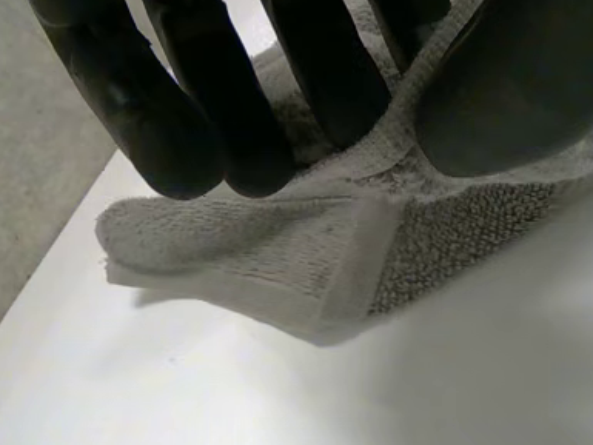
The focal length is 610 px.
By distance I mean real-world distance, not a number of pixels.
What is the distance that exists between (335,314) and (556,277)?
0.091m

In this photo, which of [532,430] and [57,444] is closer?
[532,430]

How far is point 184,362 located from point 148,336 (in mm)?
55

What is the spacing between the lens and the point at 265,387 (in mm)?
249

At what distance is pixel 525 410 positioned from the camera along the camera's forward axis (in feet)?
0.527

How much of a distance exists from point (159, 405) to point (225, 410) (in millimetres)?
57

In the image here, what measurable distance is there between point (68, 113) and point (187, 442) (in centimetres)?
49.7

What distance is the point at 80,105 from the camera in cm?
67.8

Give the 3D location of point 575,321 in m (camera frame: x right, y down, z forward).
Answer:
(0.079, 0.028, 0.165)

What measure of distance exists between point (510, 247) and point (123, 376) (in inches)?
9.40

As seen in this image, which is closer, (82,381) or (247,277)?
(247,277)

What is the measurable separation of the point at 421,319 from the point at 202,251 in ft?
0.497

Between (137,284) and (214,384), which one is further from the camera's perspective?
(137,284)

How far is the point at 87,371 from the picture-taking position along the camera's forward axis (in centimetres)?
39.3

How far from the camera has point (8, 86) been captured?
25.15 inches

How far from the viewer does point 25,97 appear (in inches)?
25.47

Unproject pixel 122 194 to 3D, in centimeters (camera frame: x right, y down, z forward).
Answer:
(-16.0, -2.6, 57.9)

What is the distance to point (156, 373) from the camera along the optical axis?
1.059 ft

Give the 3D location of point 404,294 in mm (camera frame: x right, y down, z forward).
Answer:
(40, 26, 219)

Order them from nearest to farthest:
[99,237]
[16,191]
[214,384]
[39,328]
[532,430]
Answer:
1. [532,430]
2. [214,384]
3. [99,237]
4. [39,328]
5. [16,191]

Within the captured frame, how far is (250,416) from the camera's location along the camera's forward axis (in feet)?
0.806

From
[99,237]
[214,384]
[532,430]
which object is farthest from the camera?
[99,237]

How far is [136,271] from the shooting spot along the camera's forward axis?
0.348 metres
